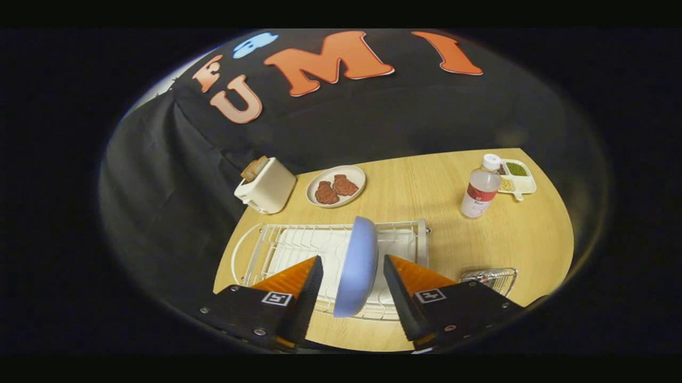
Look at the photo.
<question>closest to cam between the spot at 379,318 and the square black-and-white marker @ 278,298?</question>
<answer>The square black-and-white marker @ 278,298 is in front.</answer>
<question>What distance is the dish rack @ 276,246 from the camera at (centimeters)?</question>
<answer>Looks like 46.9 centimeters.</answer>
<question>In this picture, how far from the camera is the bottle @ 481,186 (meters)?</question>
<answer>It's 0.222 meters away.</answer>
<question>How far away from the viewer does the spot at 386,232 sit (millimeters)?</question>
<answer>Depth: 362 millimeters.</answer>
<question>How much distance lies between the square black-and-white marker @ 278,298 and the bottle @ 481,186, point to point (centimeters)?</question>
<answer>Looks like 30.9 centimeters.</answer>
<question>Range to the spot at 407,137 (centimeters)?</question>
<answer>50.3 centimeters, roughly.</answer>
